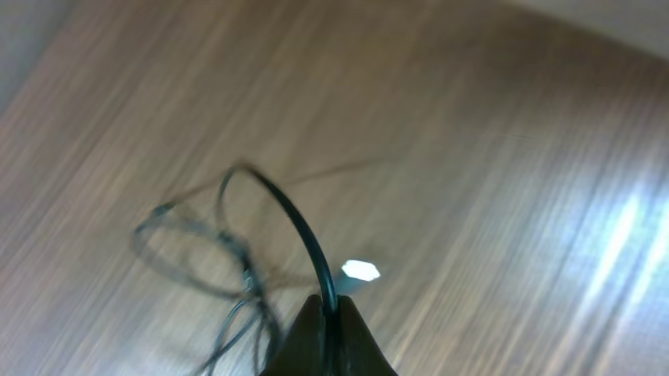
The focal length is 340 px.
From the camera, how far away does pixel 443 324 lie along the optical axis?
0.29 meters

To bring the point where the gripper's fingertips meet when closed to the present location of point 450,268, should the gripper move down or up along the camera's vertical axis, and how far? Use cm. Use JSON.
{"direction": "down", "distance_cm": 3.7}

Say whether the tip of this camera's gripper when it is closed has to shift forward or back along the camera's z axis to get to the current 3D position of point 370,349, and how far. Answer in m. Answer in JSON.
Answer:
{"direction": "back", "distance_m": 0.031}

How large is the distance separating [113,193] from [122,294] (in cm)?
10.4

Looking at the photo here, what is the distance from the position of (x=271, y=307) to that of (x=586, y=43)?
38.4 cm

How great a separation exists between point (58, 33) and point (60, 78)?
60 mm

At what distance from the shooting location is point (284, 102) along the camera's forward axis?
346 millimetres

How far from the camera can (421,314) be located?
0.30 metres

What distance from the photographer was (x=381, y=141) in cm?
32.6

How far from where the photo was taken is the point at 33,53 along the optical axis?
401mm

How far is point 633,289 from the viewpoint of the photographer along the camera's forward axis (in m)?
0.28

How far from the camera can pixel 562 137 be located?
0.30 meters

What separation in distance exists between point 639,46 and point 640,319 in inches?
9.35

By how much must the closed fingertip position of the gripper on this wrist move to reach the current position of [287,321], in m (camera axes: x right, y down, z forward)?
(-0.039, 0.088, 0.216)

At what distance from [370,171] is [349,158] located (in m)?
0.02

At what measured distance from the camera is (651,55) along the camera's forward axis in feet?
0.99

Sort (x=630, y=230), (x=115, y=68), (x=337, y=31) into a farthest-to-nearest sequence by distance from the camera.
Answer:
(x=115, y=68), (x=337, y=31), (x=630, y=230)

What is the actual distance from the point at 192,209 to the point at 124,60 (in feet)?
0.65

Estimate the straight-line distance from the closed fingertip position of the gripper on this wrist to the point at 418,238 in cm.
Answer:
22.6

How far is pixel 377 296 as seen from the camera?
30.3 cm

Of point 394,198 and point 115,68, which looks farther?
point 115,68

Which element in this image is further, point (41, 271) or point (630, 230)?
point (41, 271)

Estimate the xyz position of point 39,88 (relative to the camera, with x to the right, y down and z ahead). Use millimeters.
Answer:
(-341, -116, 392)

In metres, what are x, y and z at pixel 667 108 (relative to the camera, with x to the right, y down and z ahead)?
(0.295, -0.069, 0.295)

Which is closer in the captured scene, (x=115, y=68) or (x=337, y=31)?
(x=337, y=31)

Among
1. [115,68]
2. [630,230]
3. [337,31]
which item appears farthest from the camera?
[115,68]

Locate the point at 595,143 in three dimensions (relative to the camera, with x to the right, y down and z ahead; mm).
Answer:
(235, -39, 298)
